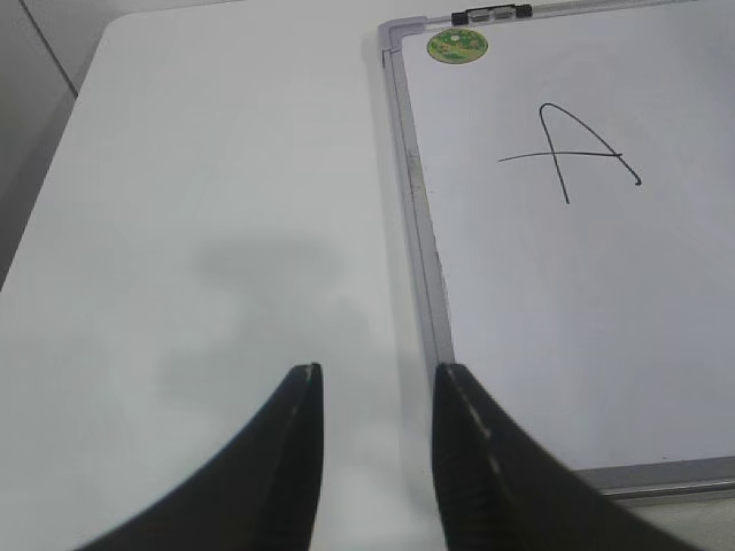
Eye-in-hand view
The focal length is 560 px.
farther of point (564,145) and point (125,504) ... Point (564,145)
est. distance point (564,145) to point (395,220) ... 0.154 m
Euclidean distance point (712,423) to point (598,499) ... 0.303 m
